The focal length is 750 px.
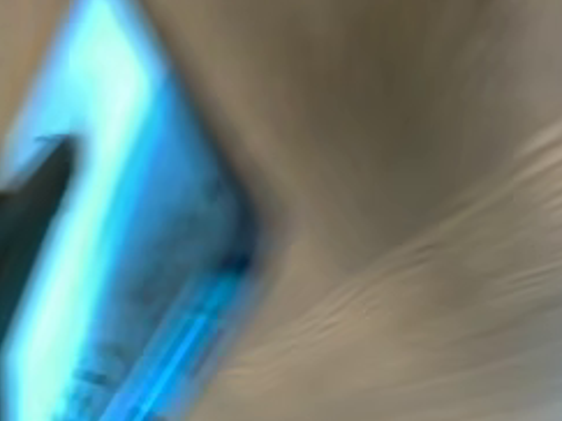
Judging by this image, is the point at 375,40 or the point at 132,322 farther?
the point at 375,40

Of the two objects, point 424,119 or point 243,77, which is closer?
point 424,119

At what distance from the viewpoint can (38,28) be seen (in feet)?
2.000

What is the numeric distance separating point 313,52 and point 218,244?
1.092ft

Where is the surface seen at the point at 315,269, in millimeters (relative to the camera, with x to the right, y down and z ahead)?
(25, 44, 562)

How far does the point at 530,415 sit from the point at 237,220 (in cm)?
45.8

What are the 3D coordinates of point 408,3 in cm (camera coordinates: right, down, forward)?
(5.9, -9.7, 35.7)

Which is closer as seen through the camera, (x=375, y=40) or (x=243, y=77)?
(x=375, y=40)

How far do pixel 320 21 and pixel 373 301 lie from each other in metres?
0.220

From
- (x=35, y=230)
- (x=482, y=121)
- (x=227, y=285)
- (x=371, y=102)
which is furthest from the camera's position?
(x=371, y=102)

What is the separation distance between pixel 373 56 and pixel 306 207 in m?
0.152

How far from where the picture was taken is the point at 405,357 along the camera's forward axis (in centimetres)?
56.0

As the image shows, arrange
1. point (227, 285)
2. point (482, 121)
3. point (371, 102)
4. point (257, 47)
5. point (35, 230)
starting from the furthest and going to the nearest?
point (257, 47) > point (371, 102) > point (482, 121) > point (35, 230) > point (227, 285)

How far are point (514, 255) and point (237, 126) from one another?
0.655ft

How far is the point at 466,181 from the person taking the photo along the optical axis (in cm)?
40.6

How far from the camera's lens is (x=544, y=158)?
36.5 centimetres

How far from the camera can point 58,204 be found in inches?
6.08

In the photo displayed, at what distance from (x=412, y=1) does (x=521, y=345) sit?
0.225 meters

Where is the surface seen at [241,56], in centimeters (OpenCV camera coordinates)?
(-2.5, -9.4, 46.1)

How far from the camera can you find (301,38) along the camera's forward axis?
1.370 ft

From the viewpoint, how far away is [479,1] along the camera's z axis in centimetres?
33.2

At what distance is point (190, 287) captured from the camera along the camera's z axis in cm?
10.0

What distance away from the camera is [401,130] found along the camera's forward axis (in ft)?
1.356
